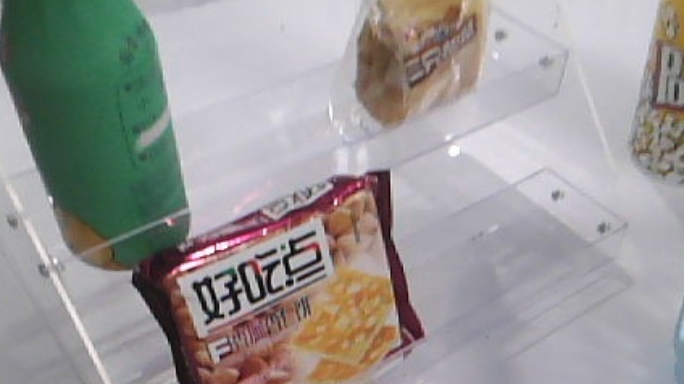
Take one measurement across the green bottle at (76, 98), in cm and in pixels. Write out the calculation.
True size ≈ 6.3 cm
Opposite edges: (22, 117), (161, 71)
Size in the image = sqrt((161 - 22)^2 + (117 - 71)^2) = 146 px
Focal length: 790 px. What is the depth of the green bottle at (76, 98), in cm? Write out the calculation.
Depth = focal length * true size / size in the image = 790 * 6.3 / 146 = 34.1 cm
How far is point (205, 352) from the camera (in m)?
0.389
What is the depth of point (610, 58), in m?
0.745
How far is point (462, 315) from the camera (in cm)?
52.0
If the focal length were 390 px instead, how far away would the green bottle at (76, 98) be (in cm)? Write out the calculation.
Depth = focal length * true size / size in the image = 390 * 6.3 / 146 = 16.8 cm
